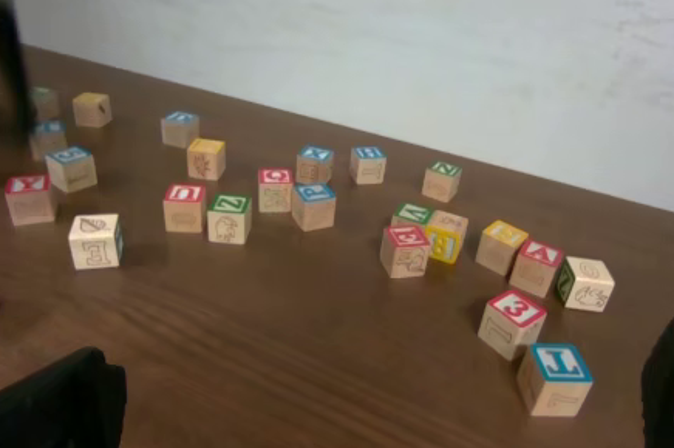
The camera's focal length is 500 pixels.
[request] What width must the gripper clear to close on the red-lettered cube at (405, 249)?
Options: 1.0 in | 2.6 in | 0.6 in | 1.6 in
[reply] 1.6 in
